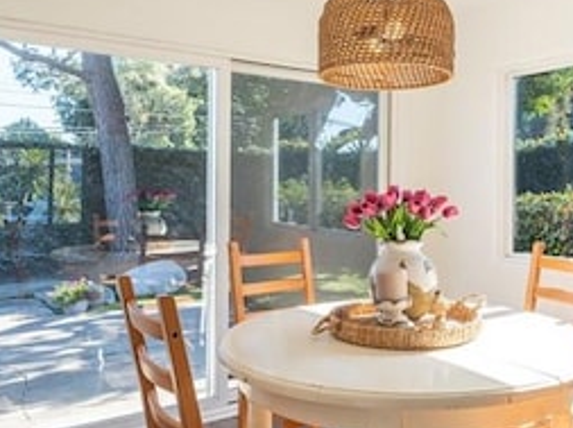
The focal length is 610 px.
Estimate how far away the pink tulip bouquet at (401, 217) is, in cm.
200.8
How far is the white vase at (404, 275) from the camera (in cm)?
197.0
